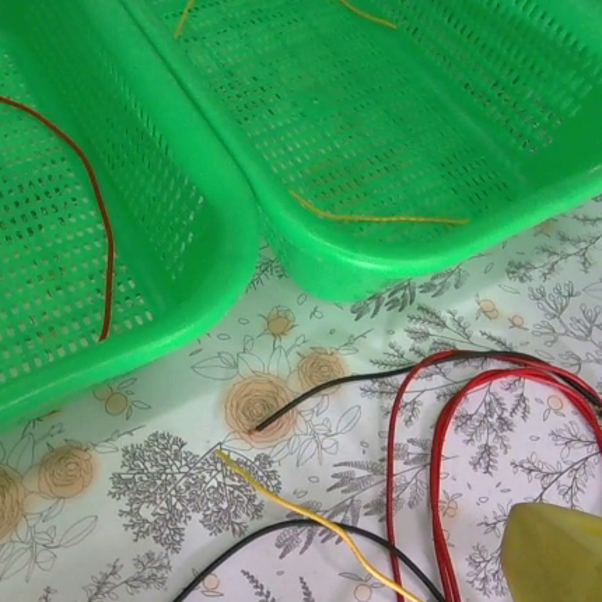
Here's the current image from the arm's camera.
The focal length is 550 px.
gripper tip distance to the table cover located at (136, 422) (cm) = 20.3
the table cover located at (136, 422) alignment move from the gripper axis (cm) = left by 5.6 and down by 9.5
